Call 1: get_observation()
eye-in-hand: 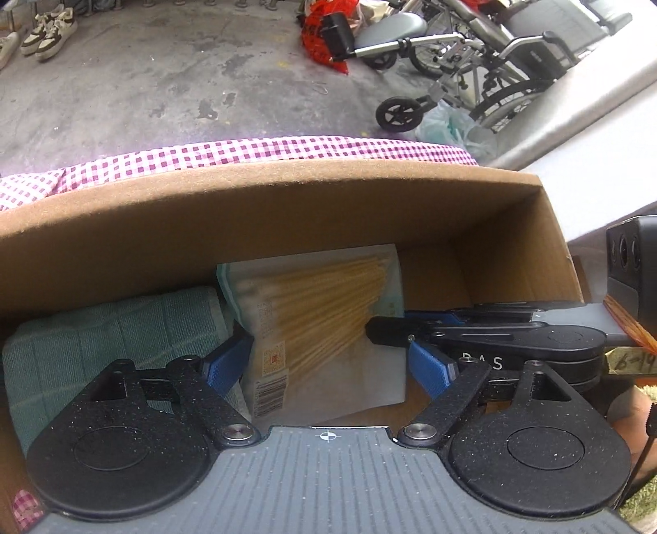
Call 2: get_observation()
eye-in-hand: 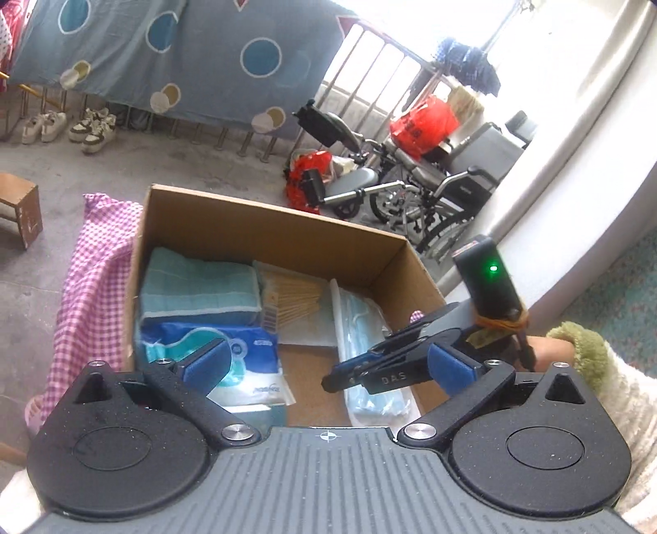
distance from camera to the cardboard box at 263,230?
35.5 centimeters

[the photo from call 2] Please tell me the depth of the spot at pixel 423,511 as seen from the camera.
3.7 centimeters

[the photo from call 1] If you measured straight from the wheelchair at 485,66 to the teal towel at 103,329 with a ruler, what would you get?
106.1 centimeters

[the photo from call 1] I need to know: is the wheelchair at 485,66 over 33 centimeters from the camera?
yes

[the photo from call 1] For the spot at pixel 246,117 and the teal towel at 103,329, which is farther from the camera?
the spot at pixel 246,117

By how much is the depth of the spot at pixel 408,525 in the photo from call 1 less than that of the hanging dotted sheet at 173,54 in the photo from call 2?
100.6 centimeters

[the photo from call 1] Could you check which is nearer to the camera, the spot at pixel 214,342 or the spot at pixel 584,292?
the spot at pixel 214,342

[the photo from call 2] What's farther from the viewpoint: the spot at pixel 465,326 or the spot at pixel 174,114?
the spot at pixel 174,114

